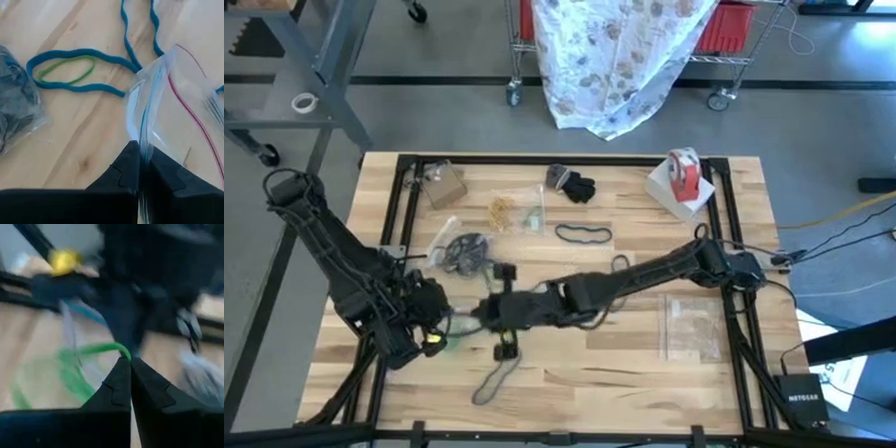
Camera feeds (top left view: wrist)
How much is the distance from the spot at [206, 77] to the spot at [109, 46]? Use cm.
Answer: 13.9 centimetres
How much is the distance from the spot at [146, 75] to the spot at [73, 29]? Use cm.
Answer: 12.4 centimetres
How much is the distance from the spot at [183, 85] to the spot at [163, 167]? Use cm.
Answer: 21.7 centimetres
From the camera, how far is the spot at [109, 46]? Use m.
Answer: 0.281 metres
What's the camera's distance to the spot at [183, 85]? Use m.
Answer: 0.266 metres
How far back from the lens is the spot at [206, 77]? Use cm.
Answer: 27.0 centimetres
